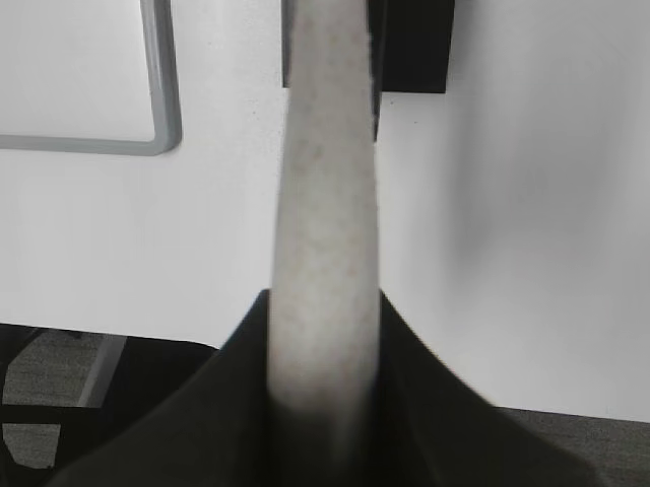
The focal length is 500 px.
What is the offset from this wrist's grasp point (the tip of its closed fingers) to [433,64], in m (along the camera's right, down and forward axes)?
(0.050, -0.100, 0.110)

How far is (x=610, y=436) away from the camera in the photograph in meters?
1.168

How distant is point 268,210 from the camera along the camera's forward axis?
0.900 ft

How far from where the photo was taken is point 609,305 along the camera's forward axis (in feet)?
0.894

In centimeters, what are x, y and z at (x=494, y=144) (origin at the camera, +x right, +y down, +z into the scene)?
(8.2, -3.9, 24.6)

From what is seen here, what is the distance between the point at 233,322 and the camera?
306 mm

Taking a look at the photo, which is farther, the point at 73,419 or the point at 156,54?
the point at 73,419

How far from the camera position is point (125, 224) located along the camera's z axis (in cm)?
28.8

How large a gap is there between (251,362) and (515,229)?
20.9 centimetres

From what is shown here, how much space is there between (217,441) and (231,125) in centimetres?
21.2

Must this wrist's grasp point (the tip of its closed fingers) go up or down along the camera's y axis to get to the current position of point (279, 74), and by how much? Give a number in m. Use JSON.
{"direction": "up", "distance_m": 0.099}

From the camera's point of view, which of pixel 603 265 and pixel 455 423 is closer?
pixel 455 423

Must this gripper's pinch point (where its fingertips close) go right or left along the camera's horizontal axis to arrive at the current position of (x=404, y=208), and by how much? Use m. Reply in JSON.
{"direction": "right", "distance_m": 0.042}

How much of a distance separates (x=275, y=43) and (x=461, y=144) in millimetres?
103

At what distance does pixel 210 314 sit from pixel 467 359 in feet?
0.515

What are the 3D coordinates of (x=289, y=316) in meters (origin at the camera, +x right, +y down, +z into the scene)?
(-0.006, 0.014, 0.076)

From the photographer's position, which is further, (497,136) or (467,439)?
(497,136)

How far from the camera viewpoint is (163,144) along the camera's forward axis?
0.258 metres

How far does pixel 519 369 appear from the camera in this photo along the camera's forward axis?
0.296m

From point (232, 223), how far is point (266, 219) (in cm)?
2.0

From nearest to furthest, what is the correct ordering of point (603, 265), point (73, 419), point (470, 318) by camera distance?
point (603, 265) → point (470, 318) → point (73, 419)

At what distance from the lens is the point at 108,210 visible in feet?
0.936

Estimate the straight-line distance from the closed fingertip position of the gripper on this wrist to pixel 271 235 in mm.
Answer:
162

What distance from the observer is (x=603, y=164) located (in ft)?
0.797

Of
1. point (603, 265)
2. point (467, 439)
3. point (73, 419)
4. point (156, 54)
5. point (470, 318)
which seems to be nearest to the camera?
point (467, 439)

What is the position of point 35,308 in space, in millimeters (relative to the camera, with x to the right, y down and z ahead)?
(-185, 53, 319)

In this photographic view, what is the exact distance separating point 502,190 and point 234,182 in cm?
14.0
